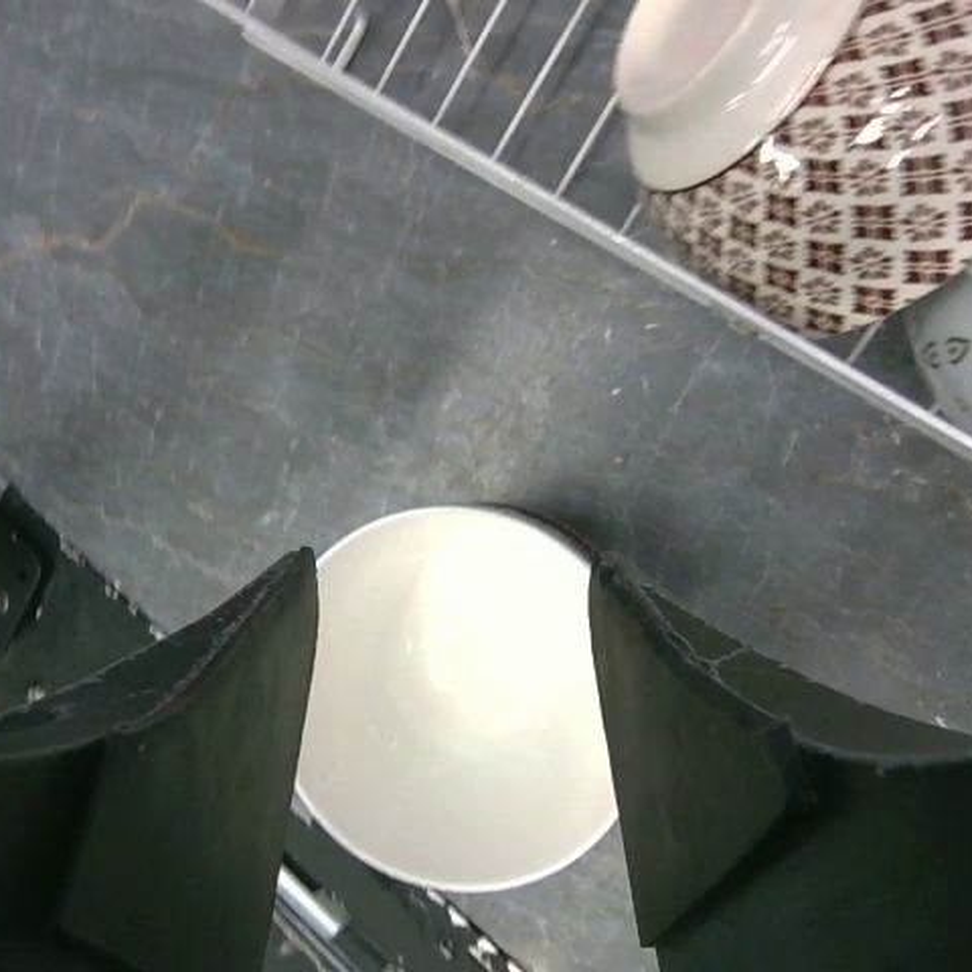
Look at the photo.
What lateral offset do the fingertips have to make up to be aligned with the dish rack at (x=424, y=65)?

Left 1.2 cm

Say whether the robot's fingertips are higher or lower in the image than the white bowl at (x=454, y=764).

Higher

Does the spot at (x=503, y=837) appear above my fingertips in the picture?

No

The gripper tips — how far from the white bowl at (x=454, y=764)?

Approximately 14.8 cm

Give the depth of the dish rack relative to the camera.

Approximately 31.7 cm

